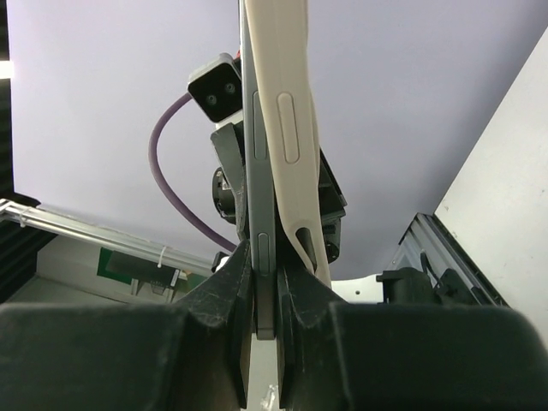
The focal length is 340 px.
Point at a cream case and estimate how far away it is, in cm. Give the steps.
Pixel: (288, 128)
Edges: (268, 144), (318, 140)
Apparent size = sqrt((318 - 268)^2 + (144 - 140)^2) = 50 px
Physical size ≈ 1.4 cm
Depth = focal length * physical size / apparent size = 340 * 1.4 / 50 = 9.5 cm
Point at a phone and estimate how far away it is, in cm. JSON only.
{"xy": [261, 215], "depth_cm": 10.3}
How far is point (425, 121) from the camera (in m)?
0.671
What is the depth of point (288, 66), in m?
0.081
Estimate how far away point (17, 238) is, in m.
2.706
